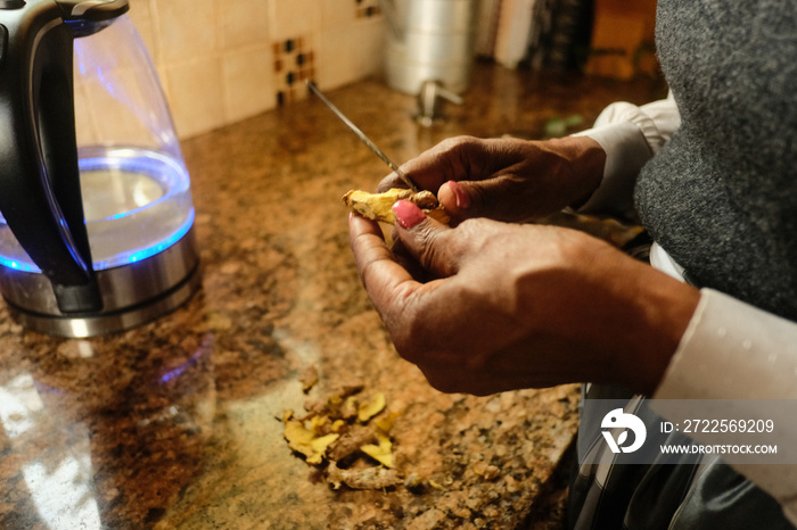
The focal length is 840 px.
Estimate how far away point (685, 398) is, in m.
0.378
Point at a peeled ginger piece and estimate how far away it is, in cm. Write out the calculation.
Location: (387, 201)
Edge pixels: (343, 201), (444, 209)
Apparent size = √((444 − 343)² + (209 − 201)²) = 101 px
Physical size ≈ 5.6 cm
Distance = focal length × physical size ÷ apparent size = 840 × 5.6 ÷ 101 = 46.6 cm
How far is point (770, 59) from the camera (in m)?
0.357
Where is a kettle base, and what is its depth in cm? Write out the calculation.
Location: (108, 320)
Edge pixels: (24, 326), (199, 286)
Apparent size = √((199 − 24)² + (326 − 286)²) = 180 px
Physical size ≈ 11.2 cm
Distance = focal length × physical size ÷ apparent size = 840 × 11.2 ÷ 180 = 52.3 cm
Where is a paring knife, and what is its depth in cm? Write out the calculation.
Location: (363, 137)
Edge pixels: (306, 82), (417, 191)
Apparent size = √((417 − 306)² + (191 − 82)²) = 156 px
Physical size ≈ 8.7 cm
Distance = focal length × physical size ÷ apparent size = 840 × 8.7 ÷ 156 = 46.8 cm
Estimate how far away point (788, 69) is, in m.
0.350
